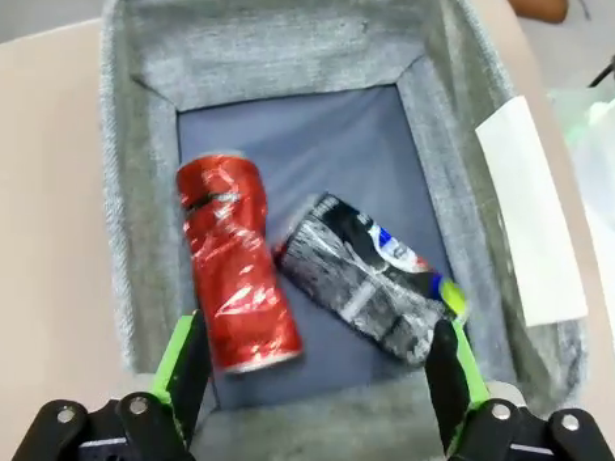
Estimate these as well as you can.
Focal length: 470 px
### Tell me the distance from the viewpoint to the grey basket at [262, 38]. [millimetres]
It's roughly 301 millimetres from the lens.

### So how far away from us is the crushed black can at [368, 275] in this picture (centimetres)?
Maybe 25.6 centimetres.

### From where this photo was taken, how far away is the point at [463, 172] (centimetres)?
Close to 30.9 centimetres.

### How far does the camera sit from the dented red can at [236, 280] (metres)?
It's about 0.250 metres away.

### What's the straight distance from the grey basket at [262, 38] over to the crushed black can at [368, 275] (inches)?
Straight line: 6.8 inches.

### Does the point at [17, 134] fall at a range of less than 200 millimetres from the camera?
no

